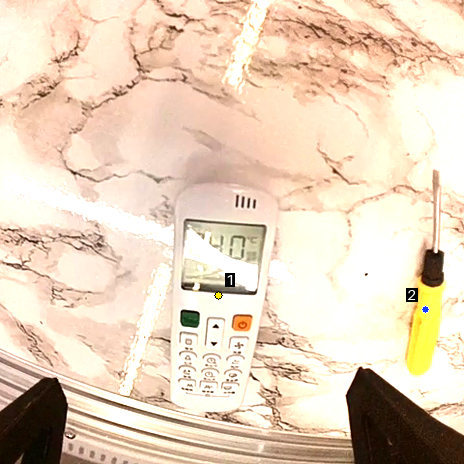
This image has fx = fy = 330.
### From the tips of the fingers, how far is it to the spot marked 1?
6.7 centimeters

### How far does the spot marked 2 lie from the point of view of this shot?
16.6 centimeters

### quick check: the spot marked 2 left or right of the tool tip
Right

